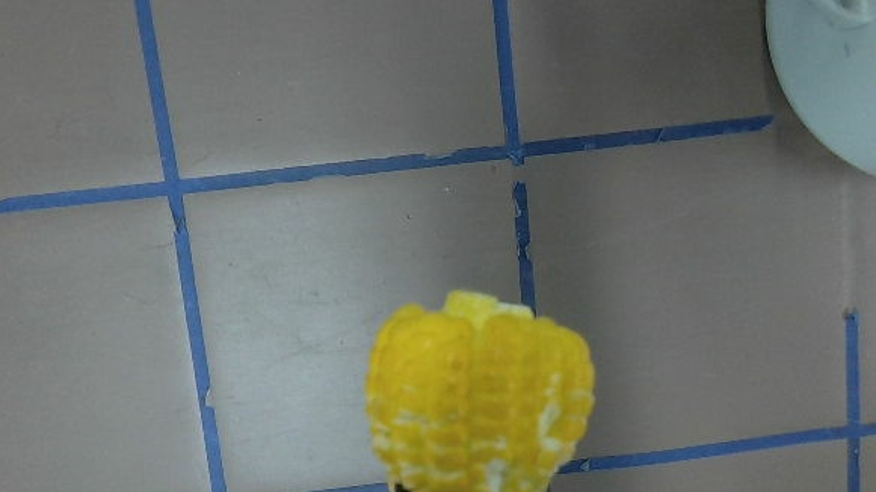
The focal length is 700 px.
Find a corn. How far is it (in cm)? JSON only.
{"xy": [478, 385], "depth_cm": 14.2}
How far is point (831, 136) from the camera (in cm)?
45.3
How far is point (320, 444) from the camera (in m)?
0.52
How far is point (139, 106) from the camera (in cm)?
47.6
